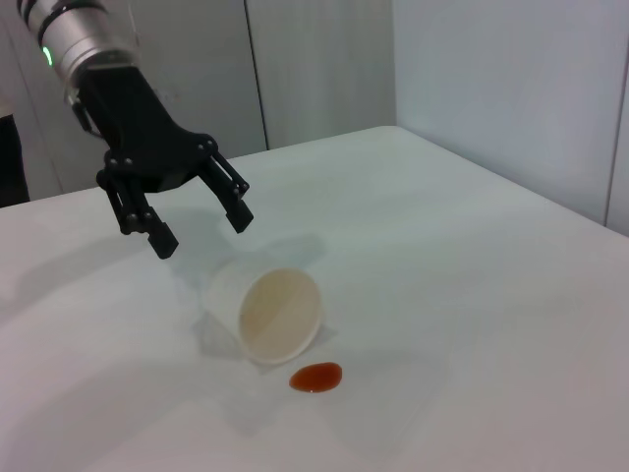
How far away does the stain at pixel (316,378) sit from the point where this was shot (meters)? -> 0.432 m.
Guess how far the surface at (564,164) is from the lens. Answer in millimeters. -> 650 mm.
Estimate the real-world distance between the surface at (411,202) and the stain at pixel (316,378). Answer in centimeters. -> 31.6 cm.
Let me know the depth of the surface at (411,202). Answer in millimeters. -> 692 mm.
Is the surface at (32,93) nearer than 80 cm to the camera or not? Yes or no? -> No.
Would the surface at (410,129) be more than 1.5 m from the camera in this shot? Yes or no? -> No.
